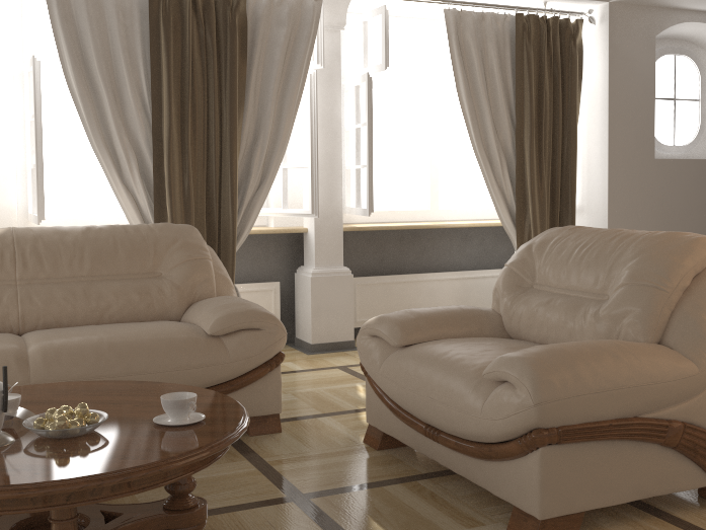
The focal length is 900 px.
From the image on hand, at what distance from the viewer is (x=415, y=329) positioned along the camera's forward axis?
354 cm

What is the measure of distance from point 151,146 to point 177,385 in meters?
2.20

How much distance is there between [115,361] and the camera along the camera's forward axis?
3641 mm

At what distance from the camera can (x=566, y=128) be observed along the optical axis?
6.03 meters

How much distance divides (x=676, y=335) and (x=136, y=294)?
240 centimetres

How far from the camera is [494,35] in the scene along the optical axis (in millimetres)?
5812

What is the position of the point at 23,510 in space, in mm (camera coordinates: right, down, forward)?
(-778, 579, 2177)

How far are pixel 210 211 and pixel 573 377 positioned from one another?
9.61 feet

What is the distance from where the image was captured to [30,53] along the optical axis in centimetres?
546

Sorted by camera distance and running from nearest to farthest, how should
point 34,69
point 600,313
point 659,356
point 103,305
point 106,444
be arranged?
point 106,444 < point 659,356 < point 600,313 < point 103,305 < point 34,69

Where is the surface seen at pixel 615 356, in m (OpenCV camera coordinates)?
(0.82, 0.28, 2.79)

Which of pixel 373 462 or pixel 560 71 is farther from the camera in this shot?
pixel 560 71

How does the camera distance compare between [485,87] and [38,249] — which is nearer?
[38,249]

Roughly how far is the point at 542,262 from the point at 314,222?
95.9 inches

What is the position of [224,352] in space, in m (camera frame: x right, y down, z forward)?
(-0.54, 0.37, 3.82)

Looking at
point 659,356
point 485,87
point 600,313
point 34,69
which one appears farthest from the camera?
point 485,87

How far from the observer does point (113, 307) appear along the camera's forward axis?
413cm

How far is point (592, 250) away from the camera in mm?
3384

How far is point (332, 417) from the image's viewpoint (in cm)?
422

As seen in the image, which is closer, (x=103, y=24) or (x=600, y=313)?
(x=600, y=313)

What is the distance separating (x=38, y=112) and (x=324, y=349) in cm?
225

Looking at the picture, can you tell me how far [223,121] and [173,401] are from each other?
277 cm

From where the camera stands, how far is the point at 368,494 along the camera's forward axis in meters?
3.17
